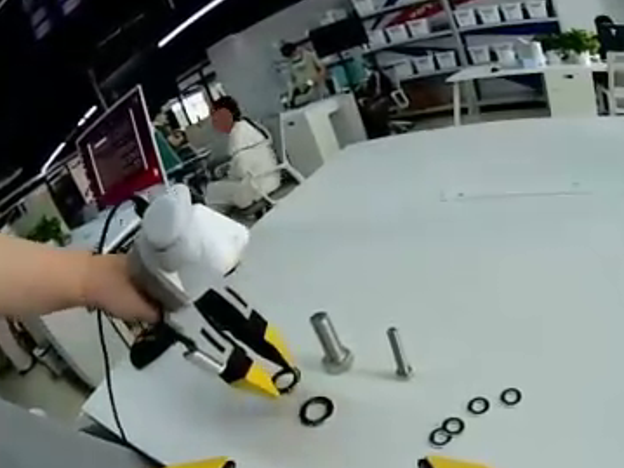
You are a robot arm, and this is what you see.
The distance from the camera to point [280, 260] is 662 mm.
The picture puts point [244, 331] at a depth of 338 mm.
The direct distance between point [360, 23] and point [487, 272] works out to 3931 mm.
